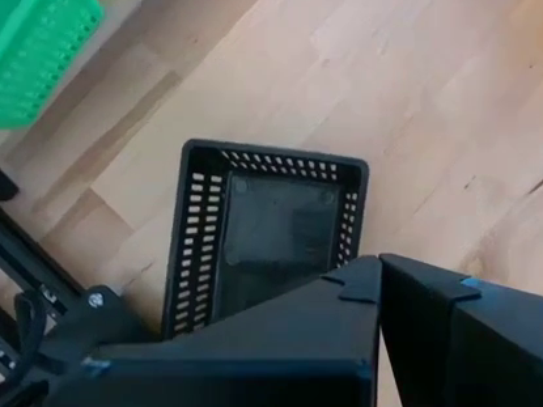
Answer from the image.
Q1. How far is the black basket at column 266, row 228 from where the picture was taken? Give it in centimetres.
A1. 31.2 centimetres from the camera.

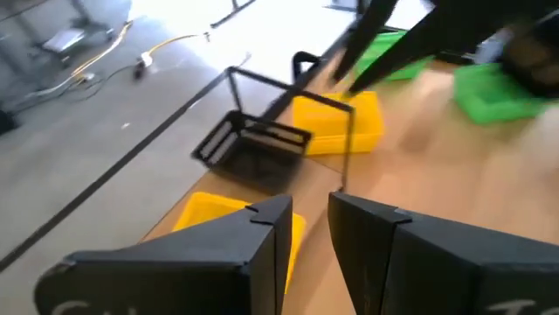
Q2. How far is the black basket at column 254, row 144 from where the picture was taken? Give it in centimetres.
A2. 51.4 centimetres from the camera.

